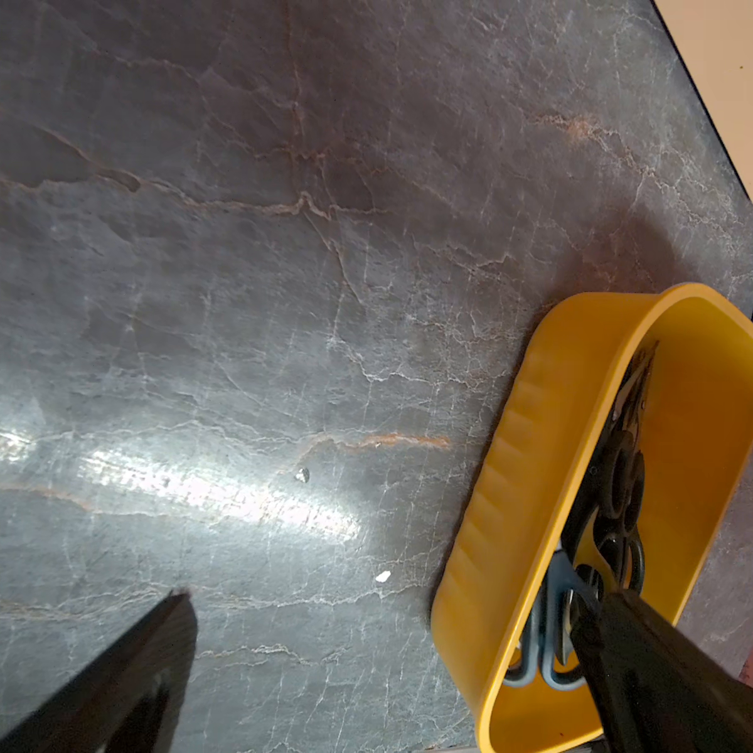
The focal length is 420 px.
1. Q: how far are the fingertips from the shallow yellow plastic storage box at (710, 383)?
10.8 inches
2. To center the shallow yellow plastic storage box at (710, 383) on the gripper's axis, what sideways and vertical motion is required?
8.0 inches right, 1.6 inches down
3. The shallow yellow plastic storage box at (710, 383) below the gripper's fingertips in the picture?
no
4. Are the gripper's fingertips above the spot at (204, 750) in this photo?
yes
